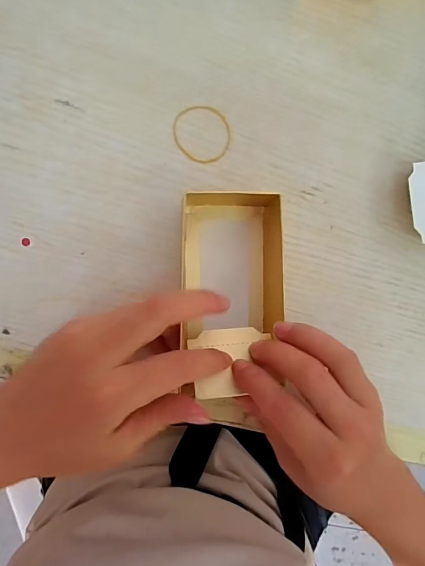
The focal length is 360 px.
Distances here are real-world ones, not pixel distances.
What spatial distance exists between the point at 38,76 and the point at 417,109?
0.811 ft

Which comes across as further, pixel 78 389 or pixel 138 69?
pixel 138 69

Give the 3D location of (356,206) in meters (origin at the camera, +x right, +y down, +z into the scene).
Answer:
(0.100, -0.052, 0.247)

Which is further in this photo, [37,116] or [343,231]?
[343,231]

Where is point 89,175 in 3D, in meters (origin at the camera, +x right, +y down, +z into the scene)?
(-0.074, -0.064, 0.226)

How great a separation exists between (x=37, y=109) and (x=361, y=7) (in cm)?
22.1

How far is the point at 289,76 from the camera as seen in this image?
0.240 meters

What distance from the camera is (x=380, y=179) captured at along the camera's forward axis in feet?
0.813

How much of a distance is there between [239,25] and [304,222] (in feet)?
0.426

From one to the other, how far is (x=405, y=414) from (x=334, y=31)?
270 mm

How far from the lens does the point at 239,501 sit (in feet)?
1.046

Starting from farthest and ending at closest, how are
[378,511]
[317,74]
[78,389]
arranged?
[317,74] > [378,511] > [78,389]

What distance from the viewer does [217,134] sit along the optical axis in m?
0.234

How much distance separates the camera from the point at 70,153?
22.5 centimetres

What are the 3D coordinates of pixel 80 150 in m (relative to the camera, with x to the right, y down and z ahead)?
(-0.078, -0.079, 0.225)

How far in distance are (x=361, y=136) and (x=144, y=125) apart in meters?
0.144

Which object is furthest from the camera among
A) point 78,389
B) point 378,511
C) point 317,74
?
point 317,74

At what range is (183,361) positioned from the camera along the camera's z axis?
17.2 centimetres

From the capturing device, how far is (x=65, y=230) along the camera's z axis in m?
0.223

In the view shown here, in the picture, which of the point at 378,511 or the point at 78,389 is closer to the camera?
the point at 78,389

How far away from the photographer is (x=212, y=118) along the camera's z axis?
0.768 feet

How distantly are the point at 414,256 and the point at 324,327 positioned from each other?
82 millimetres

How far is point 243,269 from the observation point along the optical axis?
0.769 ft
